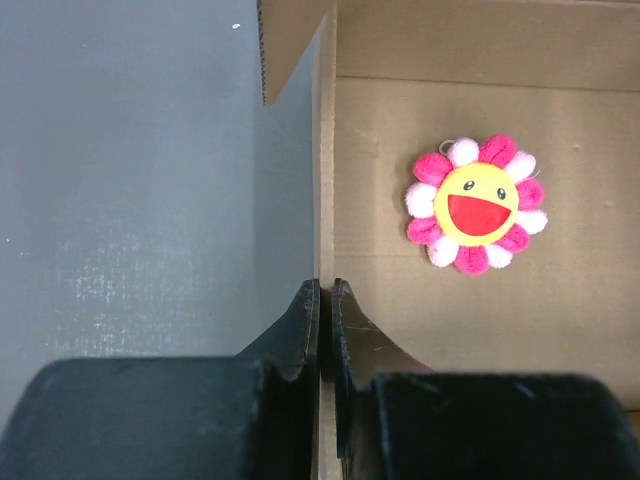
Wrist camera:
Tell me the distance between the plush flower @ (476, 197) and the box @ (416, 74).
70 millimeters
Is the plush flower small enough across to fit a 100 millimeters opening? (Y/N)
Y
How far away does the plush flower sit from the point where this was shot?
186 millimeters
